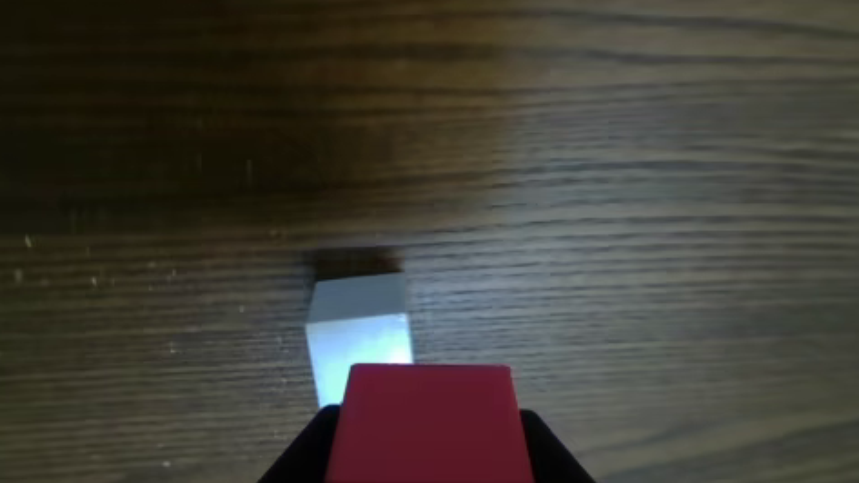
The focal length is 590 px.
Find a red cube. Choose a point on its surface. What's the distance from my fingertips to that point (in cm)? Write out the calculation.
Where the fingertips would meet: pixel (424, 443), depth ≈ 9.7 cm
Red cube: pixel (427, 478), depth ≈ 7.3 cm
Forward = object depth - fingertip depth = 7.3 - 9.7 = -2.4 cm
Right of the fingertips ≈ 0.0 cm
Down from the fingertips ≈ -0.4 cm
Total distance = sqrt(forward^2 + right^2 + down^2) = sqrt((-2.4)^2 + 0.0^2 + (-0.4)^2) = 2.4 cm
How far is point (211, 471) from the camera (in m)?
0.19
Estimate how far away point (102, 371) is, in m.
0.18
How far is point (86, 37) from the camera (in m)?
0.15
